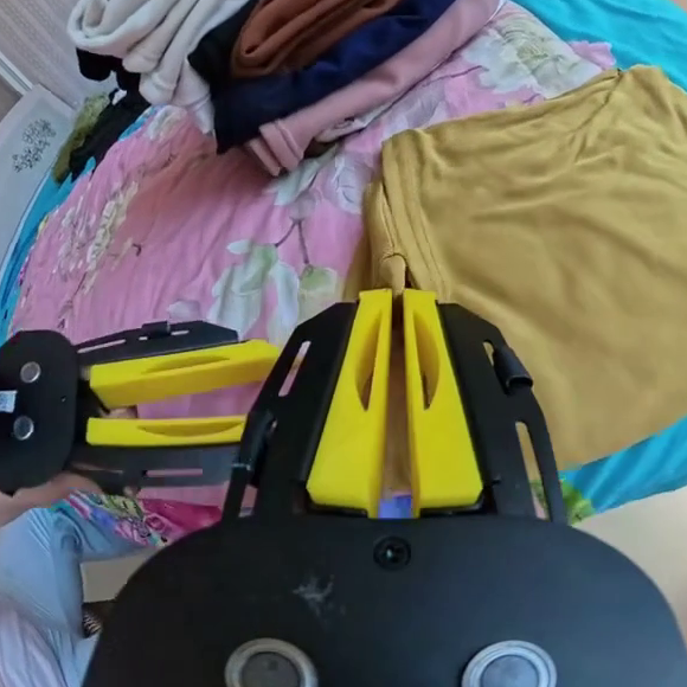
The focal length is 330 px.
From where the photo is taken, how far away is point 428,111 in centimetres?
38.6

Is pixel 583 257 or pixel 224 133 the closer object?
pixel 583 257

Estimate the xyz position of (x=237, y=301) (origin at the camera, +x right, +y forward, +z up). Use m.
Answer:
(-0.140, 0.425, 0.052)

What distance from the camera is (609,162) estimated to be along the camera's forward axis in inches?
9.21

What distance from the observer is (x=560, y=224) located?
0.250 m

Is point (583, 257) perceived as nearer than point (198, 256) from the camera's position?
Yes

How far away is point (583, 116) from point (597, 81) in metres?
0.081

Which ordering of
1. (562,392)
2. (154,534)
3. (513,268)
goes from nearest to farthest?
(562,392)
(513,268)
(154,534)

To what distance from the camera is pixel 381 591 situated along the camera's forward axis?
45mm

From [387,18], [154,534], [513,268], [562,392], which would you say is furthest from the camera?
[154,534]

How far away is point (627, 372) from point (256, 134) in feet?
1.597

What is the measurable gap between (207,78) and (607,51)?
60.5 centimetres

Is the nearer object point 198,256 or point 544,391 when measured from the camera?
point 544,391

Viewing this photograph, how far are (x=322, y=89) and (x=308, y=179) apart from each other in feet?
0.424

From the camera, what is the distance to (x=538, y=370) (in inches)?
9.18

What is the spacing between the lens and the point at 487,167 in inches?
11.95

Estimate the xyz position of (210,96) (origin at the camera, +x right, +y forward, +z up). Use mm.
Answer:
(-190, 346, 314)

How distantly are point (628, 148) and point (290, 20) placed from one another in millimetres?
412

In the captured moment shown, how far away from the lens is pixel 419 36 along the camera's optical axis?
33.6 centimetres

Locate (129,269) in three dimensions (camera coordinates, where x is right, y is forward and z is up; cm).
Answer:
(-43.4, 58.9, 13.1)

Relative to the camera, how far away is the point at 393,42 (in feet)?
1.090

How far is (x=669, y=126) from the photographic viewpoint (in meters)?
0.195

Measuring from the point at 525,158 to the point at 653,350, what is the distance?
0.238 meters
